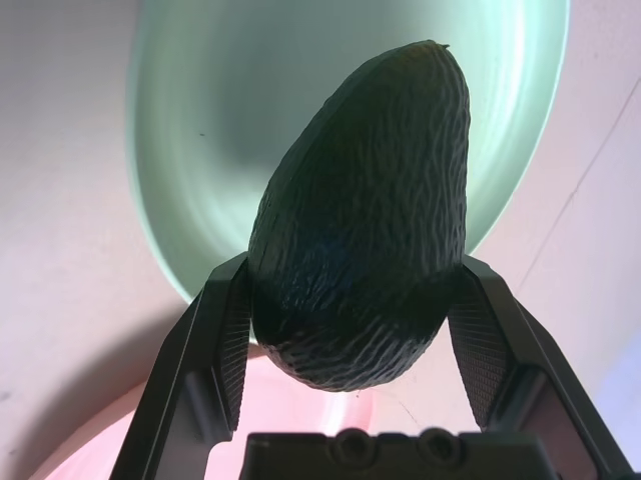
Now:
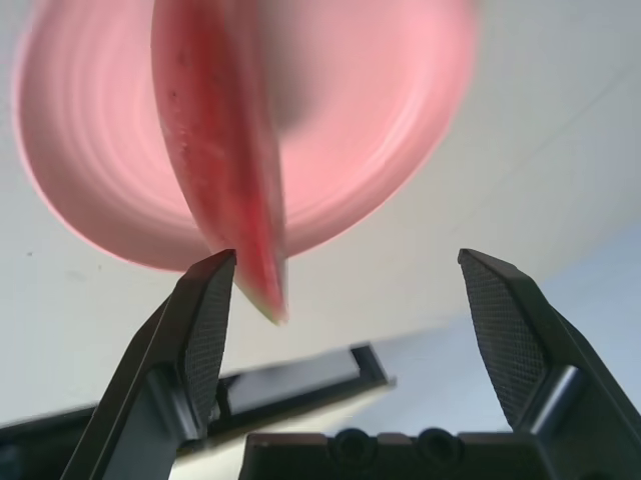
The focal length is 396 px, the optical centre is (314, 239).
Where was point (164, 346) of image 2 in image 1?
on the gripper
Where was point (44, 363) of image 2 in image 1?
out of view
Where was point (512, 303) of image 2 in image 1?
on the gripper
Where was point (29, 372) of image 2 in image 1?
out of view
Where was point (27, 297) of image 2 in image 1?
out of view
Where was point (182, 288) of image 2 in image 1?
on the gripper
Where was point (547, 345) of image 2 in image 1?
on the gripper
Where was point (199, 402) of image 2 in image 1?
on the gripper
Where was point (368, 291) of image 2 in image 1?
out of view
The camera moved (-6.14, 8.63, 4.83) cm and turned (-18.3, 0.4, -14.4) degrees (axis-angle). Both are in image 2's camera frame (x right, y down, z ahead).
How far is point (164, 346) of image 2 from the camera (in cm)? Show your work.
Match in image 1: it moves with the camera, so can't triangulate
Depth ≈ 7.9 cm
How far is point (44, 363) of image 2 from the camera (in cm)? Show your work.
Match in image 1: out of view, so can't triangulate
Depth ≈ 29.3 cm
